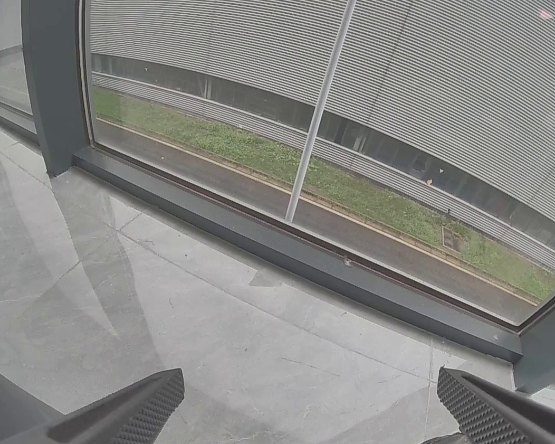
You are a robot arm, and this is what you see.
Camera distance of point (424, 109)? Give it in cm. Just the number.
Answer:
39.6
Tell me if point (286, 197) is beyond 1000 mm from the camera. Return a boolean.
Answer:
False
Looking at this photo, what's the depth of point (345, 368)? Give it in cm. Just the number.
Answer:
46.3
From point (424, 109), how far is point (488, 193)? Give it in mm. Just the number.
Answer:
196
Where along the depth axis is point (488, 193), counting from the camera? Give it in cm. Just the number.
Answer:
41.2
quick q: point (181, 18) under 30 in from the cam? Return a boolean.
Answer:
True
